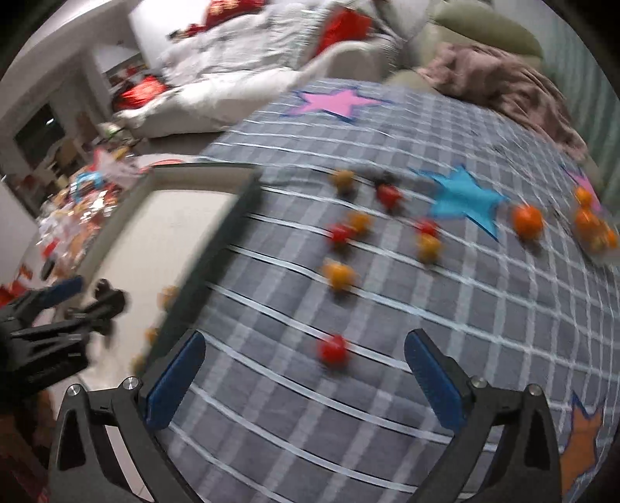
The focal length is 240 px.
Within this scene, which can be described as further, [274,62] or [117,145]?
[117,145]

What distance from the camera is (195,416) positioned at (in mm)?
144

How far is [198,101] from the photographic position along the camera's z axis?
3.717 feet

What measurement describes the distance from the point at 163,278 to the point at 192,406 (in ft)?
0.435

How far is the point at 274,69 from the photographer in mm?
970

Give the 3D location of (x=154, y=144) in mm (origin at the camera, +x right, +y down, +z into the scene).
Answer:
(-1553, -1247, 1872)

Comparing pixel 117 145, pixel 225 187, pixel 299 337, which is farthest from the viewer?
pixel 117 145

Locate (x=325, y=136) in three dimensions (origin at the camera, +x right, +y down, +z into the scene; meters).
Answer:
(0.032, -0.191, 0.316)

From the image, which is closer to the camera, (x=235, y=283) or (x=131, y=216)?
(x=235, y=283)

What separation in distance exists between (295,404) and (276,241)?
14.3 centimetres

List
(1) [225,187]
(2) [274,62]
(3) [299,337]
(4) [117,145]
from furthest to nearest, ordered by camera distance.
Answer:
(4) [117,145] > (2) [274,62] > (1) [225,187] > (3) [299,337]

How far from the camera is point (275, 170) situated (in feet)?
0.912

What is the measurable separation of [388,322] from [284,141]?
11.49 inches

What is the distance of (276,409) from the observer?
14.4 centimetres

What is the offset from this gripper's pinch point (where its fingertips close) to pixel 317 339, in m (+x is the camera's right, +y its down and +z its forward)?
(0.009, 0.018, 0.038)

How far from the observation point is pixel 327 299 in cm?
18.4

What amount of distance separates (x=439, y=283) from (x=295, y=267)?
0.123m

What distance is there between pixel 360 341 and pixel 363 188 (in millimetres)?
161

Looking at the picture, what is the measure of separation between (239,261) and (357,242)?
0.109 m

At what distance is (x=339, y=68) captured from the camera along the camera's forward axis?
66.5 cm

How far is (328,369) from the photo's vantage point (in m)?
0.155

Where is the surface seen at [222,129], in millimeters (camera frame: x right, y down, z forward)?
(-511, -845, 1259)

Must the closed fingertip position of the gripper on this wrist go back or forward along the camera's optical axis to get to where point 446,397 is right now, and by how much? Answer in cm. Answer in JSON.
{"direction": "back", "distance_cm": 6.5}

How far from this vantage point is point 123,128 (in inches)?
62.91

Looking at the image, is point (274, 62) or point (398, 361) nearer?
point (398, 361)

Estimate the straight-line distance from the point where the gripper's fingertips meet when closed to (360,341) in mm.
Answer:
54

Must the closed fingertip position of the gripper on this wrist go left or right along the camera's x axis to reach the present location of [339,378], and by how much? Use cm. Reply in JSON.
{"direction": "right", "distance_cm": 2.3}
